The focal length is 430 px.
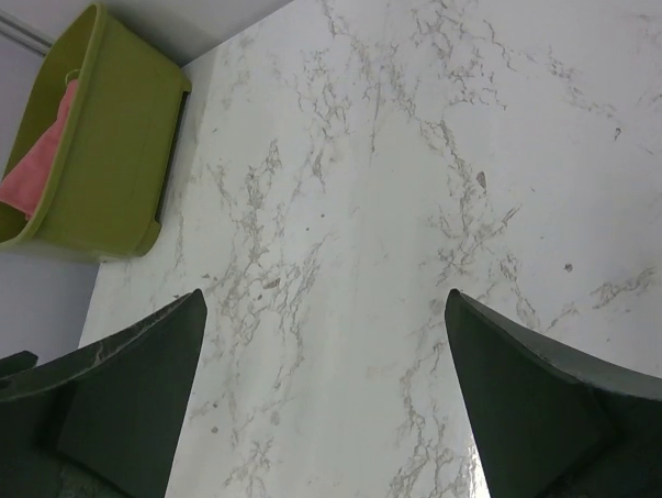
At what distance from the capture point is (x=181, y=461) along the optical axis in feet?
1.582

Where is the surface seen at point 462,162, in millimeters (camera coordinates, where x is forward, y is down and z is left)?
(354, -72, -109)

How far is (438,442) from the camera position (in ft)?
1.003

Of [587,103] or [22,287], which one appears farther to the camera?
[22,287]

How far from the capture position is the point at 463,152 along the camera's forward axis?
0.356 metres

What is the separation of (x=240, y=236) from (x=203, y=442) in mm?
234

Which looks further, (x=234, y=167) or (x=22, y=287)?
(x=22, y=287)

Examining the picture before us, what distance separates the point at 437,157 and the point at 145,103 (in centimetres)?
48.0

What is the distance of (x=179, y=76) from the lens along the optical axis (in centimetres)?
70.1

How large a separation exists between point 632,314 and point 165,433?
0.263m

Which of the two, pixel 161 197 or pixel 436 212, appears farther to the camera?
pixel 161 197

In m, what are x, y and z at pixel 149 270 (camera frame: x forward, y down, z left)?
(0.645, 0.033, 0.273)

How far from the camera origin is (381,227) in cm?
39.0

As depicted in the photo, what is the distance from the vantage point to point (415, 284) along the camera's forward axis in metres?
0.352

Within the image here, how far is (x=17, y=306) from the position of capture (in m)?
0.716

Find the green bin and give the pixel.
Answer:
(112, 155)

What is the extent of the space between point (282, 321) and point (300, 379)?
0.208 feet

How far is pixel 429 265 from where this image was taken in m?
0.348
